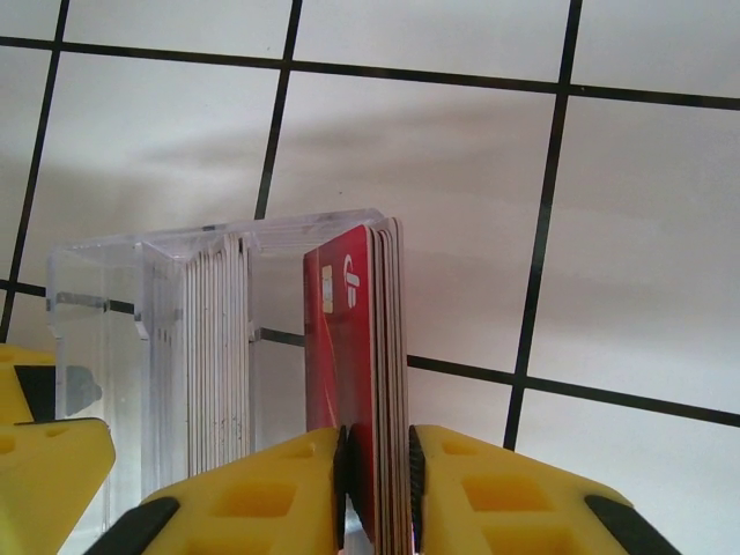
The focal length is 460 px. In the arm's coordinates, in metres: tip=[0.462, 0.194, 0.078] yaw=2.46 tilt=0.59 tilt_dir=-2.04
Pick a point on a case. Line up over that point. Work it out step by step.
Case: at (116, 301)
Where the gripper would land: (379, 450)
Error right in the picture ≈ -0.111 m
Error up in the picture ≈ 0.038 m
Picture right, in the arm's axes = (cos(yaw), sin(yaw)) = (cos(2.46), sin(2.46)) = (-0.777, 0.630)
Picture up, in the arm's axes = (-sin(yaw), cos(yaw)) = (-0.630, -0.777)
Move = error right · picture right + error up · picture up = -0.111 · (-0.777, 0.630) + 0.038 · (-0.630, -0.777) = (0.062, -0.099) m
Goal = tip + move = (0.462, 0.194) + (0.062, -0.099) = (0.524, 0.095) m
Distance to move = √(0.062² + (-0.099)²) = 0.117 m
Lined up before the move (within 0.02 m)? 0.117 ≥ 0.02, so no
